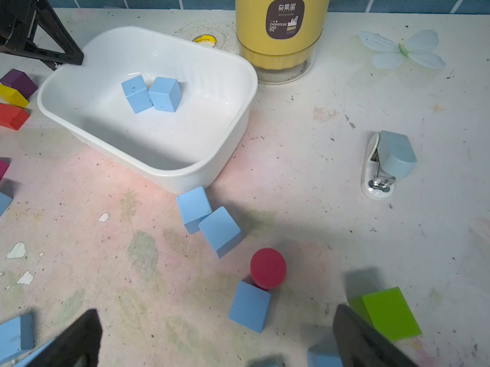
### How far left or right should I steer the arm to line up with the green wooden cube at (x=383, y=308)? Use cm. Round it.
13 to the right

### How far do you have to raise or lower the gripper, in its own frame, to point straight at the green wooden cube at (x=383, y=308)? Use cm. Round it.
7 down

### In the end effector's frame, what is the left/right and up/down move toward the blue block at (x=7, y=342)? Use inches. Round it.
7 to the left; 5 down

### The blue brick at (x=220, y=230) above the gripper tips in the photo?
yes

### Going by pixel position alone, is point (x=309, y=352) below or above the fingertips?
below

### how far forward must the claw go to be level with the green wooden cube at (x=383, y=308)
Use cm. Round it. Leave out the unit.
6

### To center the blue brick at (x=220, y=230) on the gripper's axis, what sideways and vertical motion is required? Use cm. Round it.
1 to the right; 5 down

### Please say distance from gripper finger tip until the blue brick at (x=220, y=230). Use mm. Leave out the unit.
122

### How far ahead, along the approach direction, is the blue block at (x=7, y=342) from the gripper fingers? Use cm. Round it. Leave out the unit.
6

